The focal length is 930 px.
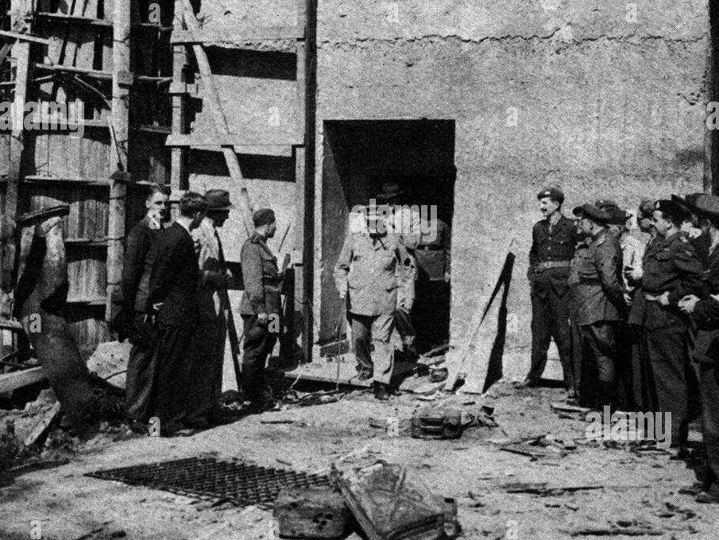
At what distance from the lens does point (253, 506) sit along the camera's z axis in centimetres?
638

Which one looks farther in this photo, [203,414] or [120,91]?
[120,91]

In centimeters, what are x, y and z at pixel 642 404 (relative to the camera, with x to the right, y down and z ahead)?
(276, 131, 902)

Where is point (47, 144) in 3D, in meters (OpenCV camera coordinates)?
(-3.69, -1.49, 11.17)

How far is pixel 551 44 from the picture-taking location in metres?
10.9

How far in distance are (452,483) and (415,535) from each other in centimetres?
163

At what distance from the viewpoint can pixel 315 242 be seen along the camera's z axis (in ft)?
38.1

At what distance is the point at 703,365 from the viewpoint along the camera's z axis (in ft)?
21.2

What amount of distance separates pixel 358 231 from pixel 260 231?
132cm

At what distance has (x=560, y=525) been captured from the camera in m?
6.05

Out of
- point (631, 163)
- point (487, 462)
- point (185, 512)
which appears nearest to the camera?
point (185, 512)

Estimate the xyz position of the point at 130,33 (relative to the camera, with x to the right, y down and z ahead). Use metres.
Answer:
(-2.84, -2.94, 11.66)

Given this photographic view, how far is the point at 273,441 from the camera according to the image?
8.45 meters

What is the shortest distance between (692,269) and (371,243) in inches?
167

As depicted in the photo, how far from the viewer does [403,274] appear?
10974mm

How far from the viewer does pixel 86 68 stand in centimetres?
1147

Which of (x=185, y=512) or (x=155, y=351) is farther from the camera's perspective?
(x=155, y=351)

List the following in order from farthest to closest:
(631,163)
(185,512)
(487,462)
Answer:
(631,163) → (487,462) → (185,512)

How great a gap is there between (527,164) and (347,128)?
8.26 ft

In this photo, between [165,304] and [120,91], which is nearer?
[165,304]

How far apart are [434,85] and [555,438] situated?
479cm

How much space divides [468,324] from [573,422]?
7.74 feet

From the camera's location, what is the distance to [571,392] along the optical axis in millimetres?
10212
